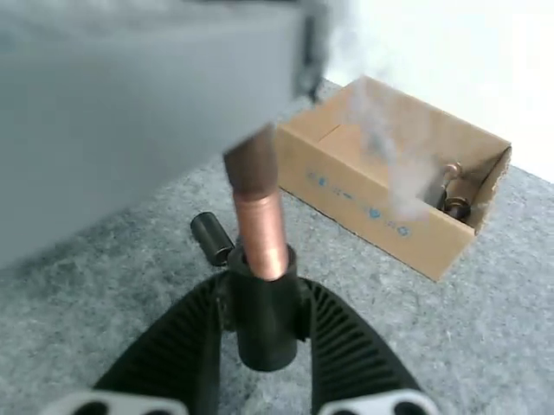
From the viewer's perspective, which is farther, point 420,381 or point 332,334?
point 420,381

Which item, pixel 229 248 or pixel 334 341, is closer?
pixel 334 341

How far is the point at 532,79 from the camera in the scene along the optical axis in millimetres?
378

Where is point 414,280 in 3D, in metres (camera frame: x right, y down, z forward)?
(0.088, 0.050, 0.272)

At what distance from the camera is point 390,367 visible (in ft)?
0.282

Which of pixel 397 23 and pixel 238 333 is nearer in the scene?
pixel 238 333

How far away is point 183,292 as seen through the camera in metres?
0.229

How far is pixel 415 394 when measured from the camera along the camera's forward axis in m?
0.077

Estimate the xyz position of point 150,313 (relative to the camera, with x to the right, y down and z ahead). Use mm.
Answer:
(-76, 58, 215)

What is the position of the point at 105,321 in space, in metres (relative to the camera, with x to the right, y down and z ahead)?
(-0.097, 0.060, 0.207)

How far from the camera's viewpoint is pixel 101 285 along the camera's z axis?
0.728ft

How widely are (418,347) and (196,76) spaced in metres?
0.227

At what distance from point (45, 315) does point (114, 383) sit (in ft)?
0.519

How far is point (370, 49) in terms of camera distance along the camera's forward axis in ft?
1.471

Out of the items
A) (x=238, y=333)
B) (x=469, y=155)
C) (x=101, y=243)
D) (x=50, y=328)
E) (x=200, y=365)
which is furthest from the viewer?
(x=469, y=155)

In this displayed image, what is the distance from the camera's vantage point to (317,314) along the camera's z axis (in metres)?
0.107

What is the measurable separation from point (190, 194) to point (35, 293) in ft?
0.382

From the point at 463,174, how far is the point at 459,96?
10.4 cm

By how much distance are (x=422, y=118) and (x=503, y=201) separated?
108 mm

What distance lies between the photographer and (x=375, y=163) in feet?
1.207

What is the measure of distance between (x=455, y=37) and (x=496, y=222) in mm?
194

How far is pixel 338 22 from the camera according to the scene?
0.453m

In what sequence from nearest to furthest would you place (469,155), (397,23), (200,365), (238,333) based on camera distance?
(200,365)
(238,333)
(469,155)
(397,23)
